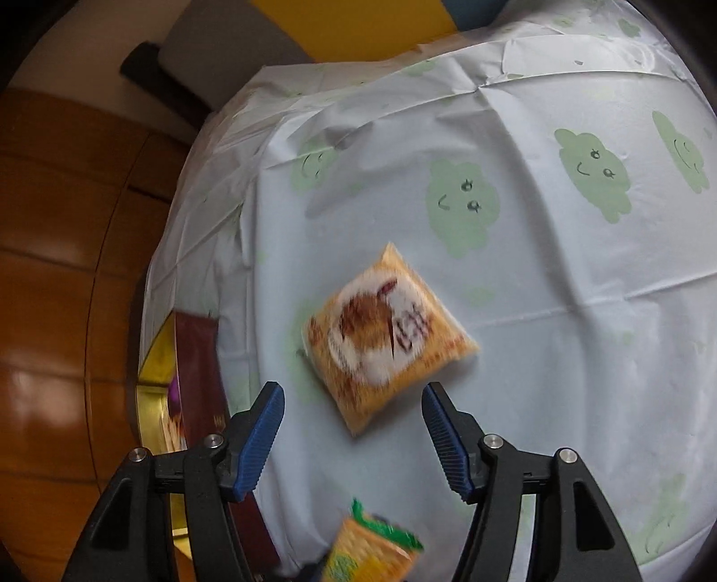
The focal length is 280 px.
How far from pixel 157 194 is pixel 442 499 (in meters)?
1.36

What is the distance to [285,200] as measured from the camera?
8.49 inches

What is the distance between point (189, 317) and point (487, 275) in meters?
0.26

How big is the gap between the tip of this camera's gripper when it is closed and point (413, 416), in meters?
0.04

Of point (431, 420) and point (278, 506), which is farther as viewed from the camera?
point (278, 506)

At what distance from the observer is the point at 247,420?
3.43 inches

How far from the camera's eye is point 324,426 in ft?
0.55

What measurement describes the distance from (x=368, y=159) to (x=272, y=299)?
12.9cm

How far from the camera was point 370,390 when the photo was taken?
0.434 ft

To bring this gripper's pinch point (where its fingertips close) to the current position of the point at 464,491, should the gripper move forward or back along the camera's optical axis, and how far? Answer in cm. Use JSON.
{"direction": "back", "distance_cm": 6.8}

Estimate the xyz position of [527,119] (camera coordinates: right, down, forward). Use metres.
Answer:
(0.114, -0.125, 0.118)

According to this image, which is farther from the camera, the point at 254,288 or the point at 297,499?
the point at 254,288

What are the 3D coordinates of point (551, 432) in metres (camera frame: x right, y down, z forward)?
(0.095, 0.057, 0.096)

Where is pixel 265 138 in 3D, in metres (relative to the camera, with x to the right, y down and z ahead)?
(-0.123, -0.245, 0.318)

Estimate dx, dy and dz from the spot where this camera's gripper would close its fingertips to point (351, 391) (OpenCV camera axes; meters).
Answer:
(-0.002, 0.005, 0.011)

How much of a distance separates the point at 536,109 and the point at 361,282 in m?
0.17

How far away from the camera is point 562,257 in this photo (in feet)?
0.35

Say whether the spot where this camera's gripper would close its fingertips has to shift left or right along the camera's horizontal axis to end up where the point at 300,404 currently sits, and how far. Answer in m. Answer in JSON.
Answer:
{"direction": "left", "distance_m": 0.037}

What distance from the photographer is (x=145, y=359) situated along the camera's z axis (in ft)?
1.02

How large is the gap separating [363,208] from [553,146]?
0.14 meters

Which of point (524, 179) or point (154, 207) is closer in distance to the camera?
point (524, 179)

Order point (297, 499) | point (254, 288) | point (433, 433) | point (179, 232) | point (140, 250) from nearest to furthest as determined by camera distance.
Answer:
point (433, 433) < point (297, 499) < point (254, 288) < point (179, 232) < point (140, 250)

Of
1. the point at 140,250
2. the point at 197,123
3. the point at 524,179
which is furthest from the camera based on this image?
the point at 140,250

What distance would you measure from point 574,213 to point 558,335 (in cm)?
6.6

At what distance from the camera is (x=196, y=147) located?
1.944 feet

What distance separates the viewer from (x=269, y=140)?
0.25 metres

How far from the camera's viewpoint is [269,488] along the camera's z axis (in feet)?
0.63
